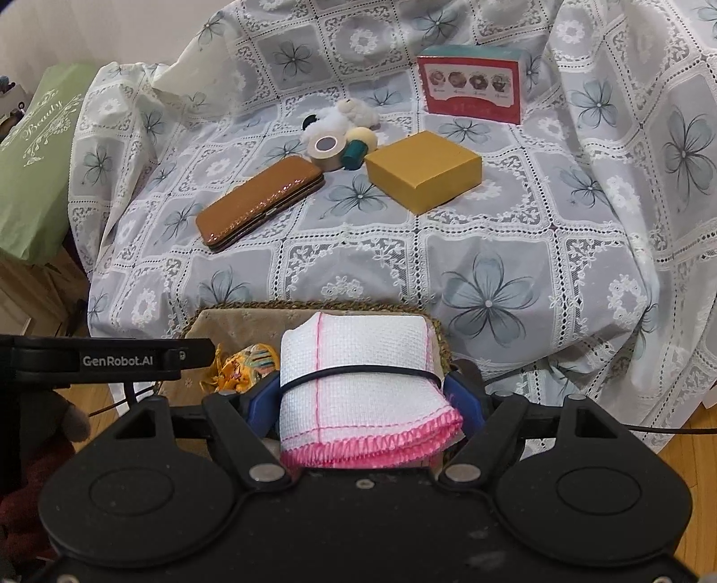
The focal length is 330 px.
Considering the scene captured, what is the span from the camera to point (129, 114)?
423 mm

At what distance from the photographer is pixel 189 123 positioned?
1.853ft

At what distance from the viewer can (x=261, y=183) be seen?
0.361 meters

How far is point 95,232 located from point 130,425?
52.0 centimetres

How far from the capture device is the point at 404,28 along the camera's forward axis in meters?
0.401

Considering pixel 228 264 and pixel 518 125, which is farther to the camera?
pixel 518 125

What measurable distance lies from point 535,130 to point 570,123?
0.055 m

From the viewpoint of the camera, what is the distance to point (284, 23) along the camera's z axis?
15.70 inches

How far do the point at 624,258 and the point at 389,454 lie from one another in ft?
0.862

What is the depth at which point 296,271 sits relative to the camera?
288mm

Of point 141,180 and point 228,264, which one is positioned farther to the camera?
point 141,180

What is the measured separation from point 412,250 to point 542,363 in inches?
6.13

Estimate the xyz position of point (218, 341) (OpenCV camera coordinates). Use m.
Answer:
(-0.145, 0.045, 0.302)

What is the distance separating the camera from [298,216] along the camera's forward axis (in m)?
0.336

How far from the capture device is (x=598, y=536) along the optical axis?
0.108 ft

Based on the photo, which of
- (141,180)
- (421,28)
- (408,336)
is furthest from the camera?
(141,180)

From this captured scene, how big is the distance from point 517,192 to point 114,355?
1.105ft

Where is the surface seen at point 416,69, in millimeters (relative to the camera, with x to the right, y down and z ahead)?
(80, -366, 452)

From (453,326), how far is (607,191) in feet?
0.692

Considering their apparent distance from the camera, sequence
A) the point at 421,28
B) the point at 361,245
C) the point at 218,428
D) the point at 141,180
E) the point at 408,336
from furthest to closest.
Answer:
the point at 141,180, the point at 421,28, the point at 361,245, the point at 408,336, the point at 218,428

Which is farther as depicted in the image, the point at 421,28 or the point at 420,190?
the point at 421,28

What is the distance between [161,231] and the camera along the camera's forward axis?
389mm

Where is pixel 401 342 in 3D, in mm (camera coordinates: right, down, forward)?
(13, 17, 120)
